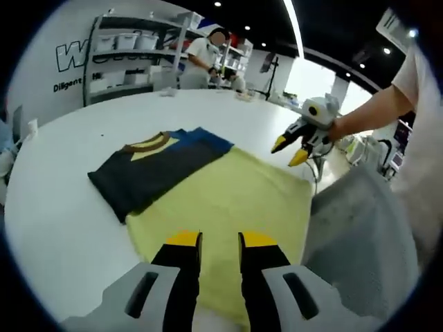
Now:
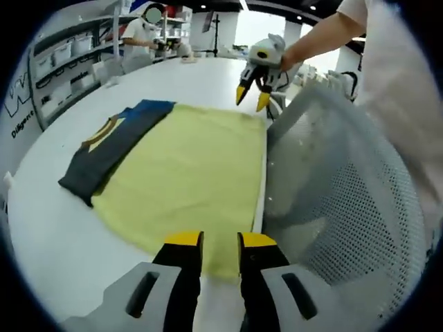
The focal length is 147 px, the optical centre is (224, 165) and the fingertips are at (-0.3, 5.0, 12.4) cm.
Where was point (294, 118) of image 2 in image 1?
[337, 192]
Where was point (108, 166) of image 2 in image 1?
[153, 190]
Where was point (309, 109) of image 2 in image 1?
[353, 187]
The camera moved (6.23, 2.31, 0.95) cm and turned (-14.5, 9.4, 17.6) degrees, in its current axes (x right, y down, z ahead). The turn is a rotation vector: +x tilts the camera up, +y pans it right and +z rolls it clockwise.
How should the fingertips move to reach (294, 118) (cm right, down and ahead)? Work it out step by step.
In image 1: (337, 192)
Lens distortion: too large to triangulate
Estimated depth ≈ 27.0 cm
Right of the camera ≈ 14.6 cm
Down from the camera ≈ -9.8 cm
Offset = (right, down, depth) − fingertips = (14.6, -9.8, 27.0) − (-0.3, 5.0, 12.4) = (14.9, -14.8, 14.6) cm
Between the fingers? no
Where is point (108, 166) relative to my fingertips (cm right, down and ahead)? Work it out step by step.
In image 1: (153, 190)
Lens distortion: too large to triangulate
Estimated depth ≈ 20.8 cm
Right of the camera ≈ -21.3 cm
Down from the camera ≈ 0.1 cm
Offset = (right, down, depth) − fingertips = (-21.3, 0.1, 20.8) − (-0.3, 5.0, 12.4) = (-21.0, -4.9, 8.4) cm
Between the fingers? no
